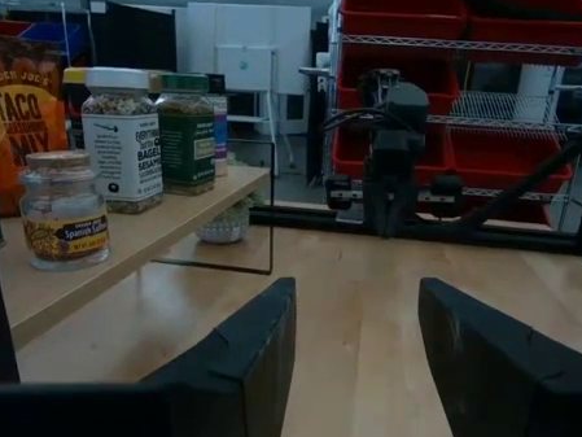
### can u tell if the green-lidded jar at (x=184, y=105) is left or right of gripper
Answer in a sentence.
Relative to the gripper, the green-lidded jar at (x=184, y=105) is on the left.

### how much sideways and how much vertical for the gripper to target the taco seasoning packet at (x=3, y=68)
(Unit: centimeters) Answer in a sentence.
The sideways and vertical offset from the gripper's axis to the taco seasoning packet at (x=3, y=68) is 22.6cm left and 6.0cm up.

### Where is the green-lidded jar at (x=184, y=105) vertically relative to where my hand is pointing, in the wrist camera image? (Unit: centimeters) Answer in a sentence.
Looking through the wrist camera, the vertical separation between the gripper's forward line and the green-lidded jar at (x=184, y=105) is 3.0cm up.

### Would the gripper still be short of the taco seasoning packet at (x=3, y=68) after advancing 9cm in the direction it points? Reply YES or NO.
YES

